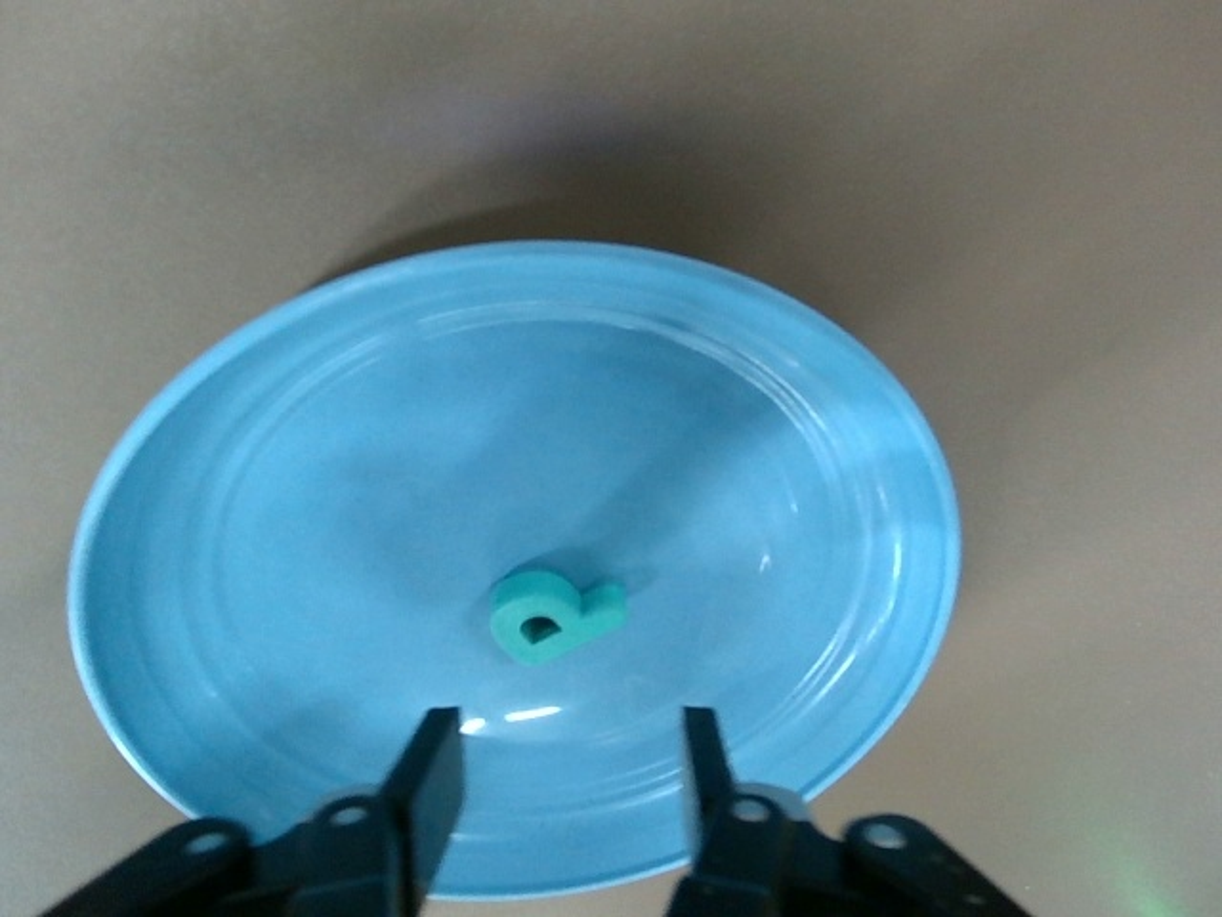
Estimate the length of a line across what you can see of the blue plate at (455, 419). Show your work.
Physical size ~ 18.5 cm
Opposite edges: (71, 570), (957, 570)
Apparent size = 957 - 71 = 886 px
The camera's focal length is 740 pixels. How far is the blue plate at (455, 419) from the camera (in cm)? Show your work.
Depth = focal length * physical size / apparent size = 740 * 18.5 / 886 = 15.5 cm
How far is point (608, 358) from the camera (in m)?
0.150
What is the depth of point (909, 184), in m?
0.149
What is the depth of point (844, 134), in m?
0.143
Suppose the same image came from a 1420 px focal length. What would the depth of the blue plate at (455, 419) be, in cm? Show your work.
Depth = focal length * physical size / apparent size = 1420 * 18.5 / 886 = 29.7 cm
